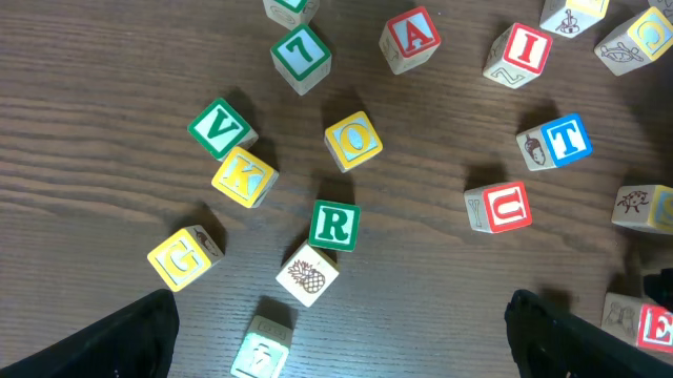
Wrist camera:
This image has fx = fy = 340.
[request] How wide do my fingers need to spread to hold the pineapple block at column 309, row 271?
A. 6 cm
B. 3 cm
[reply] B
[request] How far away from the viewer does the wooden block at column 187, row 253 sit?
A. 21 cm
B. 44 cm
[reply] A
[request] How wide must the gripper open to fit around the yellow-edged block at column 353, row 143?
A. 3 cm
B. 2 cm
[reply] A
